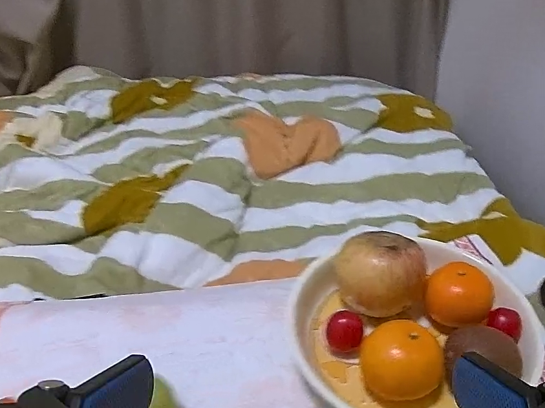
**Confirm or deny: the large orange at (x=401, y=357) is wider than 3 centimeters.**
Yes

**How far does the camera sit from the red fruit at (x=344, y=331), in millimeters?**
348 millimeters

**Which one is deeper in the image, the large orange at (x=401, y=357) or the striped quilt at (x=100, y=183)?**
The striped quilt

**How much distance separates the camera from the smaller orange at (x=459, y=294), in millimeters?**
365 millimeters

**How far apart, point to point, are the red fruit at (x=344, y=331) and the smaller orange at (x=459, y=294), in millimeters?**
97 millimeters

